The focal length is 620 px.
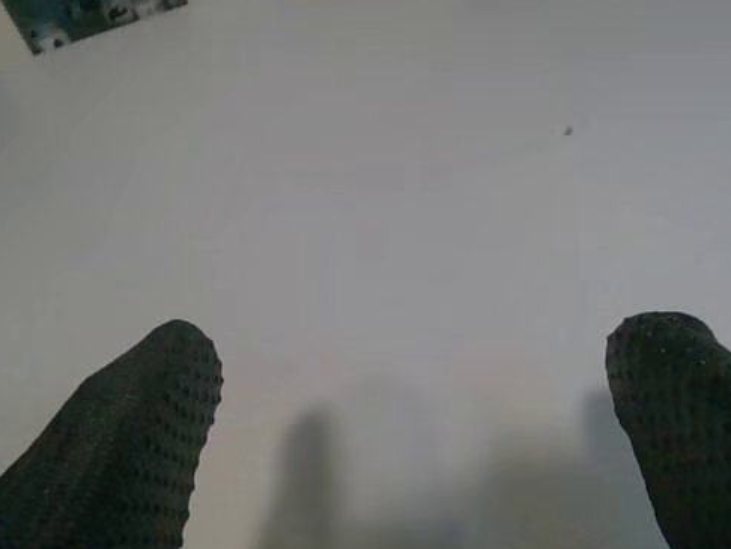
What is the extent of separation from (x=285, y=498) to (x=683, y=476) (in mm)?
91

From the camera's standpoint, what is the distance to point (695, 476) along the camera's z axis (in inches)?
2.90

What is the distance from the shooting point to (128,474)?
66mm

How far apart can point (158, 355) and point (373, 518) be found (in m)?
0.070

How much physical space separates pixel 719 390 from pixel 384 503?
80 mm

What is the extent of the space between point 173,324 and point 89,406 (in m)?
0.024

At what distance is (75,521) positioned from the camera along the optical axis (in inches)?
2.26

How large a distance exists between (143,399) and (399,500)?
0.077m

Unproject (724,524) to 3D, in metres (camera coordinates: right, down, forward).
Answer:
(0.041, 0.028, 0.068)

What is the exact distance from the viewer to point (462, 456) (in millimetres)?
137

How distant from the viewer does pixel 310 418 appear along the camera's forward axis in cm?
15.5

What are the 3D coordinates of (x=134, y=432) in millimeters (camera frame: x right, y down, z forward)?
(-27, 18, 69)

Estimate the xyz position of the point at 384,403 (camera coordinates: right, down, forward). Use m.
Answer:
(0.005, 0.033, 0.153)

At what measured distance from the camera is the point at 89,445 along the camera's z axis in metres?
0.065

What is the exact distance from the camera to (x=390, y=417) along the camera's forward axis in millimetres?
150

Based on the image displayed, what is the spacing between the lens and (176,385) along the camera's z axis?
0.082 m

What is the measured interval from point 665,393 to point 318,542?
8.2cm

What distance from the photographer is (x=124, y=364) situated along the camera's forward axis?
0.081 metres
